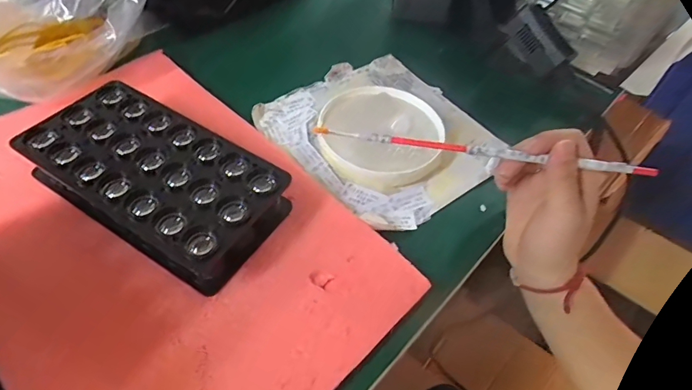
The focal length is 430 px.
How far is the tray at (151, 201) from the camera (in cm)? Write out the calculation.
Opposite edges: (62, 109), (261, 244)
True span parallel to the image plane: about 18.9 cm
Span in pixels = sqrt((261 - 62)^2 + (244 - 109)^2) = 240 px
Distance = focal length * true span / span in pixels = 430 * 18.9 / 240 = 33.9 cm
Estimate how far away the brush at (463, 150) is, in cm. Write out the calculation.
Opposite edges: (312, 129), (658, 173)
True span parallel to the image plane: about 26.3 cm
Span in pixels = sqrt((658 - 312)^2 + (173 - 129)^2) = 349 px
Distance = focal length * true span / span in pixels = 430 * 26.3 / 349 = 32.4 cm
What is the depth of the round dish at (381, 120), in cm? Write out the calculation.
Opposite edges: (317, 137), (445, 137)
True span parallel to the image plane: about 12.5 cm
Span in pixels = 445 - 317 = 128 px
Distance = focal length * true span / span in pixels = 430 * 12.5 / 128 = 42.0 cm
